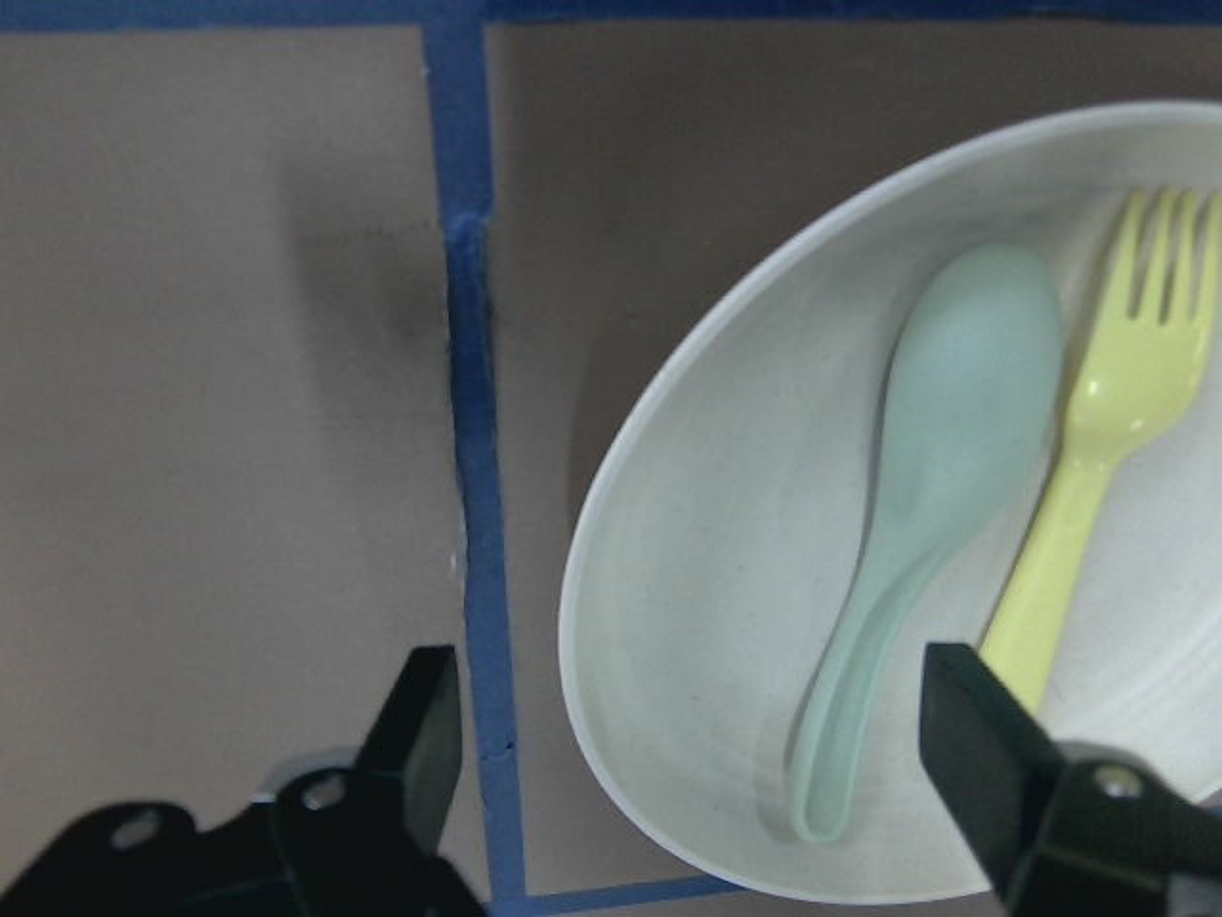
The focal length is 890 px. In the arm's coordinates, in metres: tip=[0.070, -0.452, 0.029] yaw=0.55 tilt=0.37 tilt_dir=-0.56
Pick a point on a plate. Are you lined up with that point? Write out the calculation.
Plate: at (715, 549)
Spot straight below the gripper: (647, 533)
Gap right in the image: about 0.015 m
Gap up in the image: about -0.008 m
Image right, in the arm's axes = (cos(yaw), sin(yaw)) = (cos(0.55), sin(0.55)) = (0.853, 0.523)
Image up, in the arm's axes = (-sin(yaw), cos(yaw)) = (-0.523, 0.853)
Move = gap right * image right + gap up * image up = 0.015 * (0.853, 0.523) + (-0.008) * (-0.523, 0.853) = (0.017, 0.001) m
Goal = tip + move = (0.070, -0.452) + (0.017, 0.001) = (0.087, -0.451) m
Distance to move = sqrt(0.017^2 + 0.001^2) = 0.017 m
Lined up (within 0.02 m)? 0.017 < 0.02, so yes
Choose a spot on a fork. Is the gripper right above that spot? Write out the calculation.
Fork: at (1142, 363)
Spot straight below the gripper: (647, 533)
Gap right in the image: about 0.096 m
Gap up in the image: about 0.038 m
Image right, in the arm's axes = (cos(yaw), sin(yaw)) = (cos(0.55), sin(0.55)) = (0.853, 0.523)
Image up, in the arm's axes = (-sin(yaw), cos(yaw)) = (-0.523, 0.853)
Move = gap right * image right + gap up * image up = 0.096 * (0.853, 0.523) + 0.038 * (-0.523, 0.853) = (0.062, 0.083) m
Goal = tip + move = (0.070, -0.452) + (0.062, 0.083) = (0.132, -0.369) m
Distance to move = sqrt(0.062^2 + 0.083^2) = 0.104 m
Lined up (within 0.02 m)? 0.104 >= 0.02, so no
